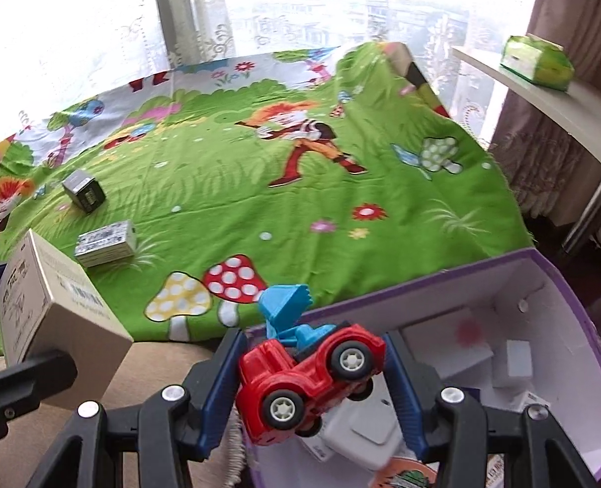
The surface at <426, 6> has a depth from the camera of 517 mm.
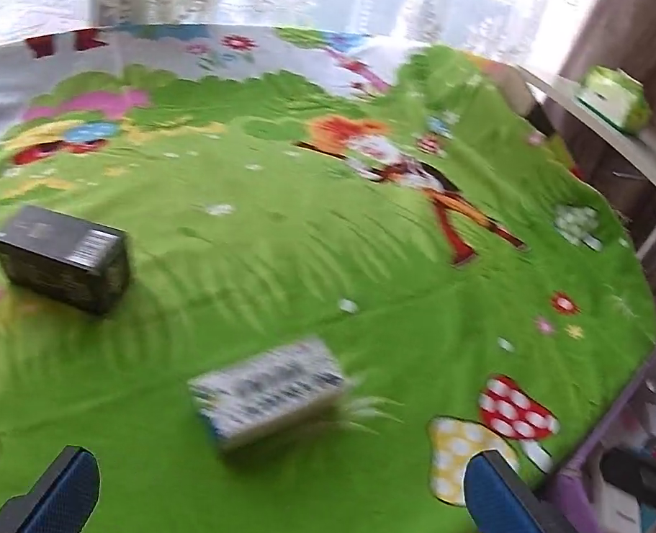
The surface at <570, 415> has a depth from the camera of 270 mm.
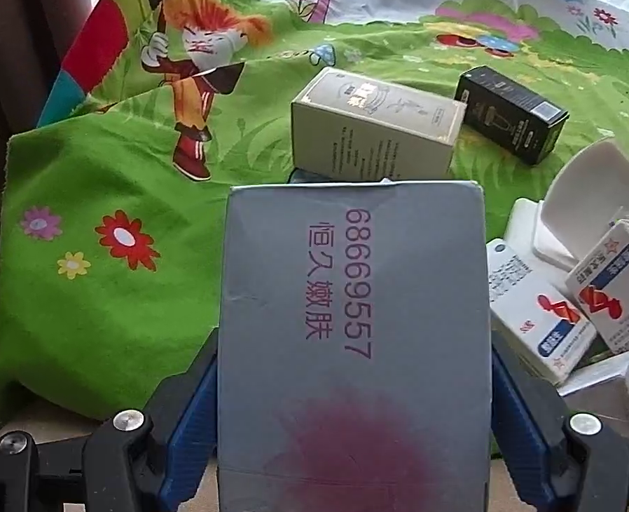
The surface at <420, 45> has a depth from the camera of 414 mm.
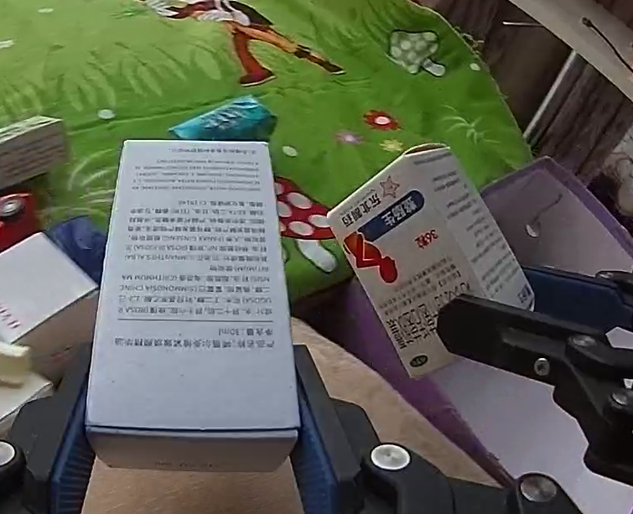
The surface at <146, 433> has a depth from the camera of 89 mm.
